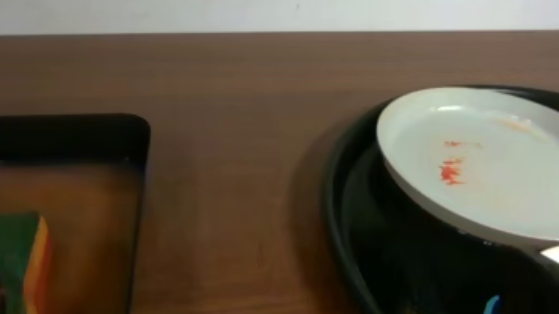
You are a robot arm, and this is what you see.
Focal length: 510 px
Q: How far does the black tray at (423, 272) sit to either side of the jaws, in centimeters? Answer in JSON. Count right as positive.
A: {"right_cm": 10.3}
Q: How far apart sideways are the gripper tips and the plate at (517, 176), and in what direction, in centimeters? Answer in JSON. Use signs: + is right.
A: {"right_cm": 20.2}
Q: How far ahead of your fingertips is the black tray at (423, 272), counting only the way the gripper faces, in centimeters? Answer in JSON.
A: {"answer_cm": 16.2}
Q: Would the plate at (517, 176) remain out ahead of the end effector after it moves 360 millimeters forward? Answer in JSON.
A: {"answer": false}
